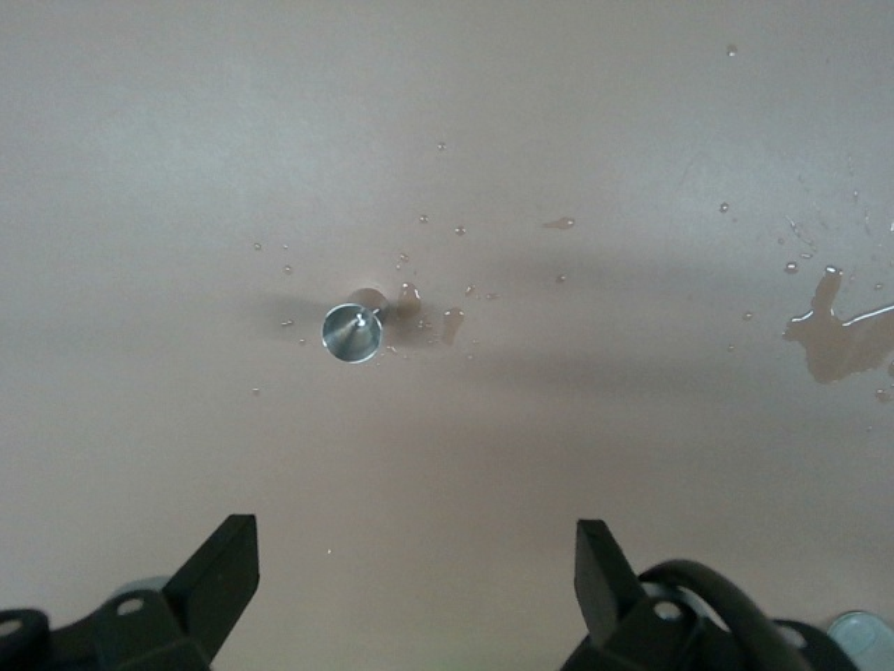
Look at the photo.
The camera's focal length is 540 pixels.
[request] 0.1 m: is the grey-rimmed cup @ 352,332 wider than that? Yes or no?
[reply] no
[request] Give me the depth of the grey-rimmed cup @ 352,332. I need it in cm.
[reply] 43.8 cm
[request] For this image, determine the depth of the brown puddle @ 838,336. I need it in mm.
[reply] 569 mm
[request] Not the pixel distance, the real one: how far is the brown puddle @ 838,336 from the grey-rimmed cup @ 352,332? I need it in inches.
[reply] 20.0 in
